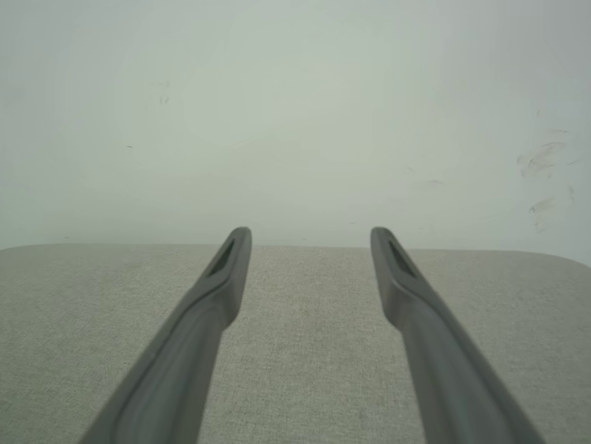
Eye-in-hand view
1. Estimate the camera's range to the point at column 471, row 274. In centimetres, please. A rough figure will do. Just the number.
39
2. Need to know the nearer one: the point at column 538, row 129 or the point at column 20, row 206.
point at column 538, row 129
3. I'd like the distance from the camera to the point at column 28, row 56. In centimetres, please. A rough figure will do. Just the number.
64
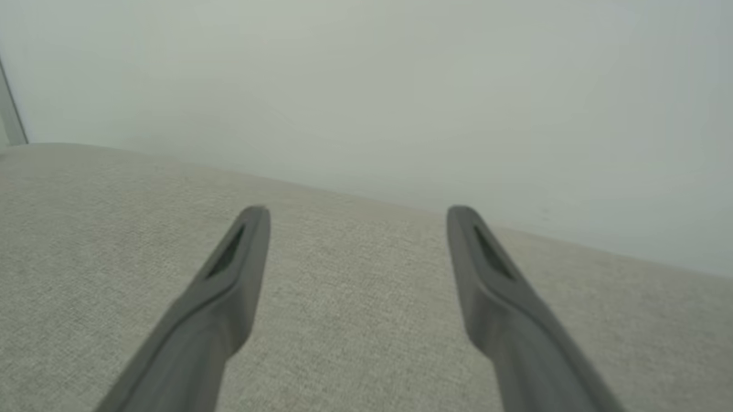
4. Estimate the camera's range to the point at column 368, row 144. In centimetres, please. A rough figure will do. Just the number.
55
5. Need to know the nearer one: the point at column 159, row 284 or the point at column 630, row 251.
point at column 159, row 284
6. I'd like the distance from the camera to the point at column 585, row 117. In centimetres, please. A rough figure will do. Just the number.
43
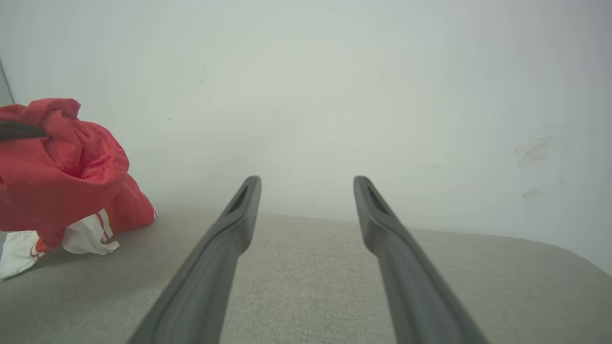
7. Estimate the camera's range to the point at column 333, row 246. In centimetres, please. A rough figure will do. Just the number.
35
8. Need to know the nearer one: the point at column 63, row 276 or the point at column 493, row 116.
point at column 63, row 276
9. I'd like the distance from the camera to the point at column 523, row 91. In centimetres, please. A rough figure will do. Just the number.
43
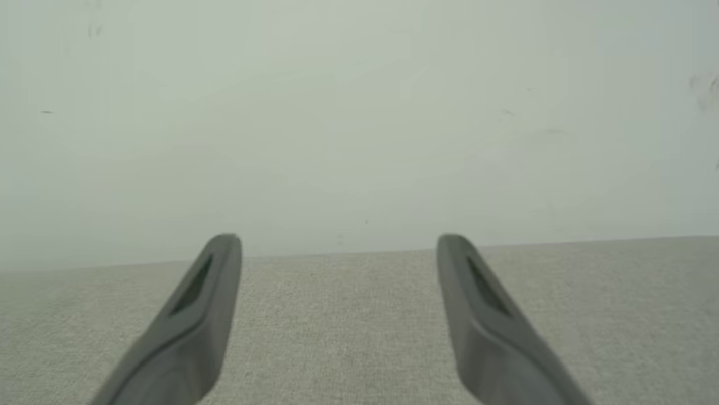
10. Estimate the camera's range to the point at column 298, row 349. In centimetres, please. A rough figure will do. Just the number.
34
11. Need to know the nearer one: the point at column 643, row 80 or the point at column 154, row 190.
point at column 643, row 80
12. I'd like the distance from the camera to the point at column 455, row 29. In centimetres, please. A rough figure will do. Just the number.
57
